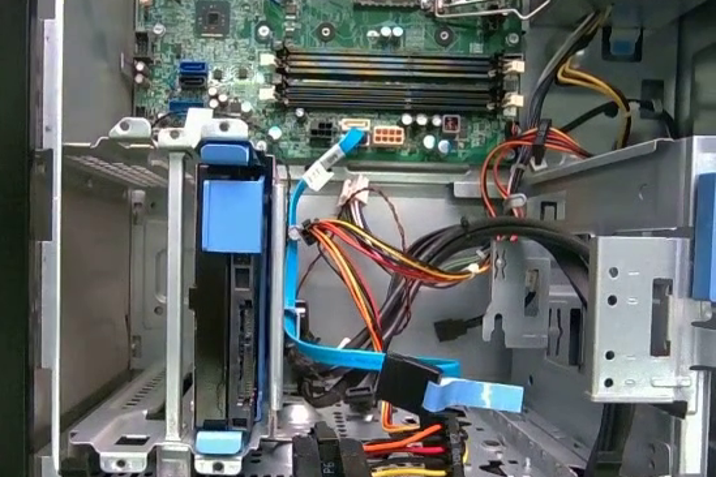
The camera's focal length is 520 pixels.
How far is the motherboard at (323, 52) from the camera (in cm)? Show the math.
Physical size ≈ 24.2 cm
Opposite edges: (134, 52), (519, 52)
Size in pixels = 519 - 134 = 385 px
Distance = focal length * physical size / size in pixels = 520 * 24.2 / 385 = 32.7 cm
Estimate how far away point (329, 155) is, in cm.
27.8
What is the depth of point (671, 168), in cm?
19.5
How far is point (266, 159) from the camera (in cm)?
19.8
